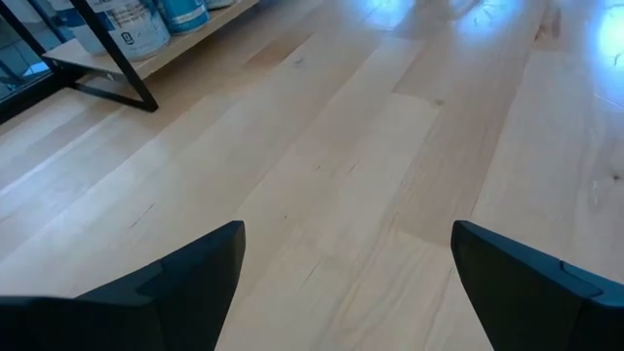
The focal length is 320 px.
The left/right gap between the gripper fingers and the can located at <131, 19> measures 0.181 m left.
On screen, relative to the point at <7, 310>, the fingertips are higher.
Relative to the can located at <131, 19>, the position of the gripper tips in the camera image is lower.
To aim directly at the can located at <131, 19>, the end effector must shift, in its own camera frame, up.
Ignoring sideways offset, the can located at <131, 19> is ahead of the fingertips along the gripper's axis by 0.226 m.
